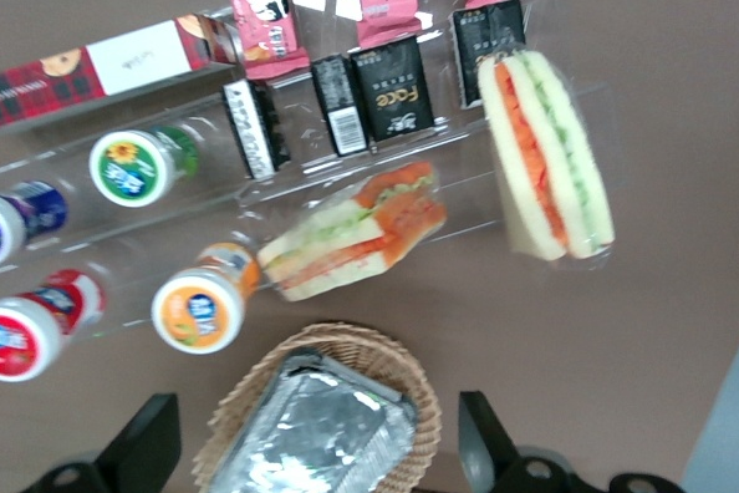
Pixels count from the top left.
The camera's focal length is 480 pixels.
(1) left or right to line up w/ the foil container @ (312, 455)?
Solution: left
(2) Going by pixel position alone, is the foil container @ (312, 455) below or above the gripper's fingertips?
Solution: below
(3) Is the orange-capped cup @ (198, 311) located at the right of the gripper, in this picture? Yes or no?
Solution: no
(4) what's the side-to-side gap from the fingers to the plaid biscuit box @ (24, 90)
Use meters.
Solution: left: 0.258 m
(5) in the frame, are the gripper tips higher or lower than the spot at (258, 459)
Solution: higher
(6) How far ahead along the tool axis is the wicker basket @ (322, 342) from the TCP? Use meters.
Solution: about 0.342 m
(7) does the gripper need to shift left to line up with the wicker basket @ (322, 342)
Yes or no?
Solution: yes
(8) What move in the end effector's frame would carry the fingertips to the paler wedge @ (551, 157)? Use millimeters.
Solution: right: 130 mm, then up: 81 mm, then forward: 149 mm
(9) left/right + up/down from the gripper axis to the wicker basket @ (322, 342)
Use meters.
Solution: left: 0.025 m, then down: 0.108 m
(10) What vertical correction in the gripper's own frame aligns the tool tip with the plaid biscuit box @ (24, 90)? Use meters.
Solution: up: 0.138 m
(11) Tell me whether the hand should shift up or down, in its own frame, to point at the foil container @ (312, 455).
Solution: down
